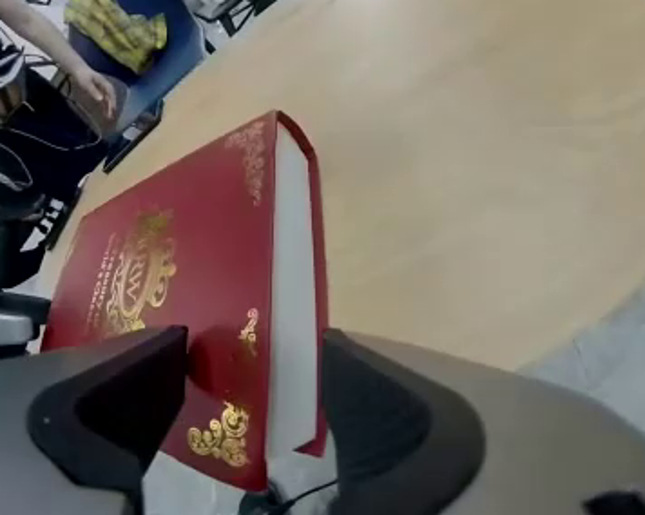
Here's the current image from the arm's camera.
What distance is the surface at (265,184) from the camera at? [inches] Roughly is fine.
About 4 in from the camera.

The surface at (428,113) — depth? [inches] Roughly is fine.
Roughly 6 in from the viewpoint.

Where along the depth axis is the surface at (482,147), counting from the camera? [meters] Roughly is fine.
I'd estimate 0.13 m.

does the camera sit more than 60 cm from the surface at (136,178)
no

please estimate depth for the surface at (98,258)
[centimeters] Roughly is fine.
The camera is 14 cm from the surface at (98,258).

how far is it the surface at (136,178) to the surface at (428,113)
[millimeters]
Looks like 361 mm.

